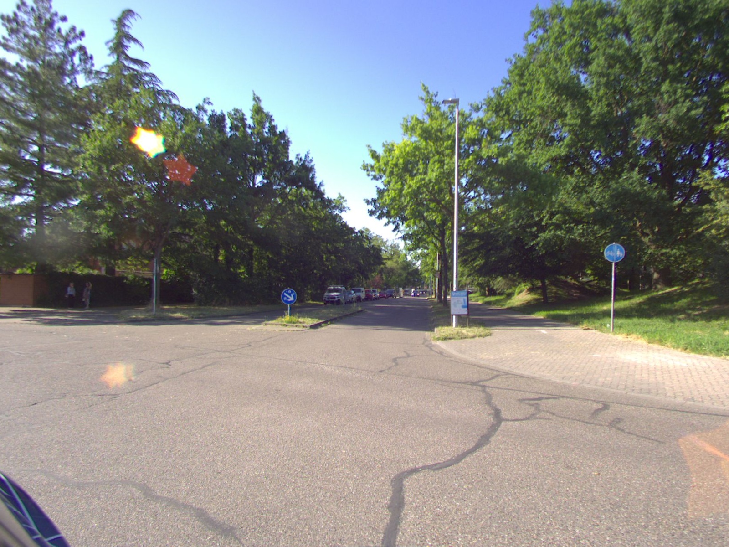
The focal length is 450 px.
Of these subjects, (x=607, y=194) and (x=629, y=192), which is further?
(x=607, y=194)

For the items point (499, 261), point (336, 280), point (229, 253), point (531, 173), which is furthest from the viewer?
point (336, 280)

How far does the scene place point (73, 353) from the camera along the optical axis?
10.3 m

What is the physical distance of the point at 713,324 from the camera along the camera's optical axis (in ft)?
52.2

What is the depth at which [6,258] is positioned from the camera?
22975 mm

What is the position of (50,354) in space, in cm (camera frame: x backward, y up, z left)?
(-1000, -171, 676)

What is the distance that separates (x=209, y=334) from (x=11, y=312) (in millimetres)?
18387

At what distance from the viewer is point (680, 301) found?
2135 cm

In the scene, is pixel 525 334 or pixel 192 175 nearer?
pixel 525 334

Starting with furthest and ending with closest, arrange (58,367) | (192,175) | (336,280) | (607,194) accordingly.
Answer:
(336,280)
(192,175)
(607,194)
(58,367)

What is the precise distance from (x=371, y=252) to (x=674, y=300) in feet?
163

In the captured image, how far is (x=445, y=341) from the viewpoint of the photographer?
46.5 feet

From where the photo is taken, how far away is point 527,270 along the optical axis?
105 feet

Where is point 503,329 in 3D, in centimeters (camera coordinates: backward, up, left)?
(-1763, -211, -543)

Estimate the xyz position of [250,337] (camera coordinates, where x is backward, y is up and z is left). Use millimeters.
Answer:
(-13954, -1882, 3471)

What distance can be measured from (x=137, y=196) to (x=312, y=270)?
2273cm

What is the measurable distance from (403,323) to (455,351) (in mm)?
9825

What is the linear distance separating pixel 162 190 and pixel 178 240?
782 centimetres

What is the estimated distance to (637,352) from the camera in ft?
35.0

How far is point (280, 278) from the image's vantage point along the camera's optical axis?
43868 mm

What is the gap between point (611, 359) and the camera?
972 cm

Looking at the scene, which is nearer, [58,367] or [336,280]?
[58,367]

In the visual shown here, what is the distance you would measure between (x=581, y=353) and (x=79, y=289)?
30.9 metres
